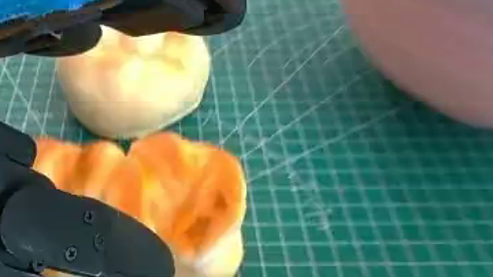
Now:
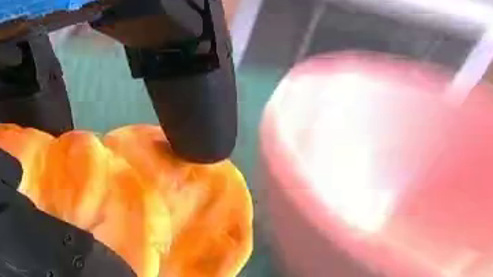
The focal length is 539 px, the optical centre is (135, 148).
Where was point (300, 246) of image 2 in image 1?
[393, 27]
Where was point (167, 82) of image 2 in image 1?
moved
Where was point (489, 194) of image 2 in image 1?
out of view
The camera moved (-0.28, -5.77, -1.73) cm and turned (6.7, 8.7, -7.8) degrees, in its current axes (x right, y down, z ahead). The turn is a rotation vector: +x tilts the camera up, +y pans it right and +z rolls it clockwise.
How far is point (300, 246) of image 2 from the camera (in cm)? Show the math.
In image 1: (393, 27)
Lens distortion: small
With the camera's turn undone = (393, 27) rotated by (-6.7, -8.7, 7.8) degrees = (304, 125)
Disparity in y = 125 - 246 = -121 px
Pixels from centre = 125 - 148 = -23 px
Depth = (focal length · move down - pixels from centre · move ahead) / disparity = (539 · (-5.77) - (-23) · (-1.73)) / (-121) = (-3110.03 - 39.79) / (-121) = -3149.82 / (-121) = 26.0 cm
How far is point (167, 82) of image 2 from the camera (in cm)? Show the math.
In image 1: it moved, so can't triangulate
Depth by eye ≈ 13.2 cm
